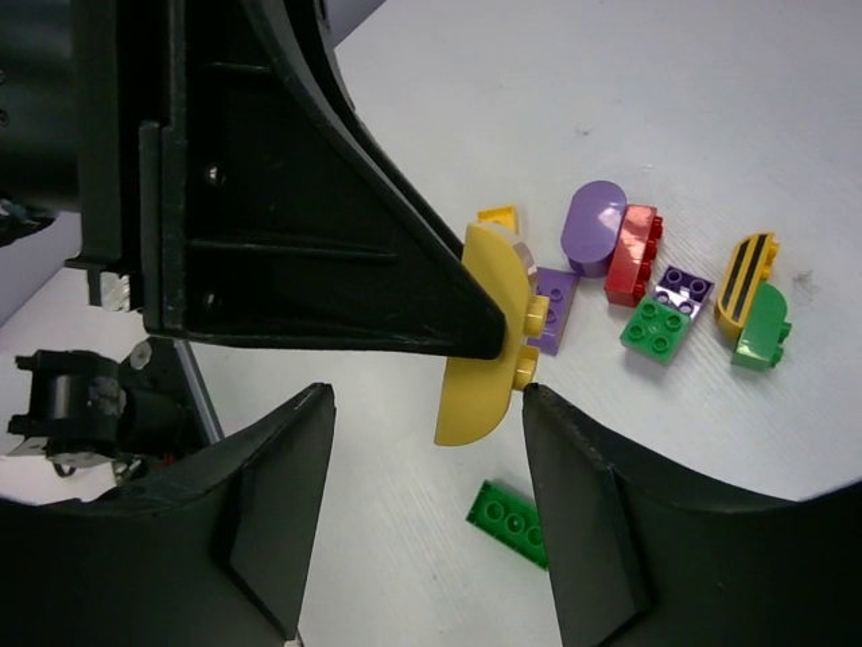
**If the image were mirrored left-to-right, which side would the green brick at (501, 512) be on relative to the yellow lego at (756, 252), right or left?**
Right

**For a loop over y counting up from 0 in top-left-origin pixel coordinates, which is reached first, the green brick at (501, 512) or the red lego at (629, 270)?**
The red lego

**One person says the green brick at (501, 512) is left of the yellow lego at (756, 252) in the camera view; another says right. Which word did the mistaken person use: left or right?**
Right

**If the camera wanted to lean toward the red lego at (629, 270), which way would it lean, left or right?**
Right

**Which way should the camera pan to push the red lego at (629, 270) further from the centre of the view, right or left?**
Left

